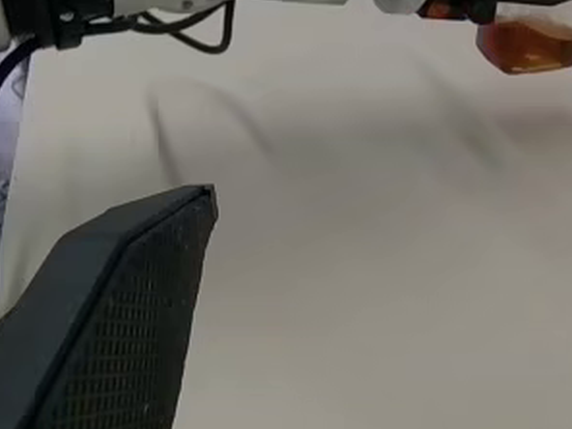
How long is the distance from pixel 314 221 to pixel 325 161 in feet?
0.172

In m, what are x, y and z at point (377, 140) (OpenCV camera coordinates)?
(0.054, -0.043, 0.440)

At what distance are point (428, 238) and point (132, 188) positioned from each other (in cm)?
14.9

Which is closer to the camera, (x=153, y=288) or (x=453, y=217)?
(x=153, y=288)

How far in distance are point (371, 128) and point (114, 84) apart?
161 millimetres

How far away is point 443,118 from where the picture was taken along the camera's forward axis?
462 millimetres

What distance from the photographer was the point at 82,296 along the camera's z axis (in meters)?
0.072

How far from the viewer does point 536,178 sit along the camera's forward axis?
1.349 ft

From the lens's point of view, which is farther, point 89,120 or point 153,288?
point 89,120

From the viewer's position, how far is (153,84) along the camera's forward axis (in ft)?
1.585

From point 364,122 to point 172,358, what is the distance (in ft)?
1.240

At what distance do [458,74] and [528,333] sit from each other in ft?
0.797

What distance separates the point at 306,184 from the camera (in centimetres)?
40.6

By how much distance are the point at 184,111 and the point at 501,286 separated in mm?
217

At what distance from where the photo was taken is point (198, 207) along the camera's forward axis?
3.86 inches

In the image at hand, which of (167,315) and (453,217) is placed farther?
(453,217)

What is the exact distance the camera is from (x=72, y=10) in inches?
12.05

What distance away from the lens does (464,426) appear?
279 mm

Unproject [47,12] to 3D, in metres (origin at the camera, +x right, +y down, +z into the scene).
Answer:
(-0.092, -0.079, 0.304)

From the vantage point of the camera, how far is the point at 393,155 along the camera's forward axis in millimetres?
429

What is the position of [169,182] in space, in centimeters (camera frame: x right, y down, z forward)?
(-5.8, -1.7, 40.1)
